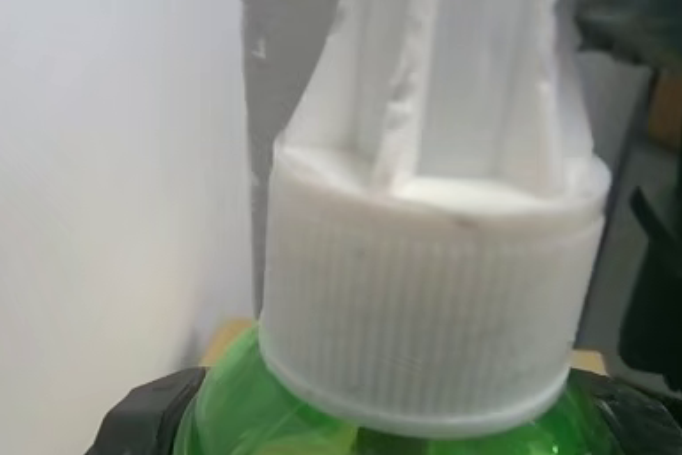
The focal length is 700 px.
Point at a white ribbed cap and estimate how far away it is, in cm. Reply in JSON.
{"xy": [388, 337], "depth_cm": 5.5}
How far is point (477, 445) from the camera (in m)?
0.06
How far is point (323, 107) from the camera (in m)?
0.06
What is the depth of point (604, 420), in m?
0.07
